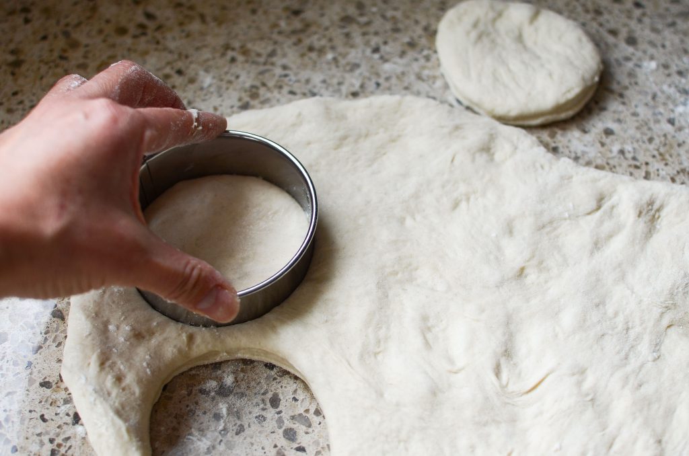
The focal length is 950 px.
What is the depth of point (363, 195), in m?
0.445
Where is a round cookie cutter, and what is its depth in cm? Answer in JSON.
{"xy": [245, 165], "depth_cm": 44.7}
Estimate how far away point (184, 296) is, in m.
0.356
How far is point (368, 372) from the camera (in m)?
0.396
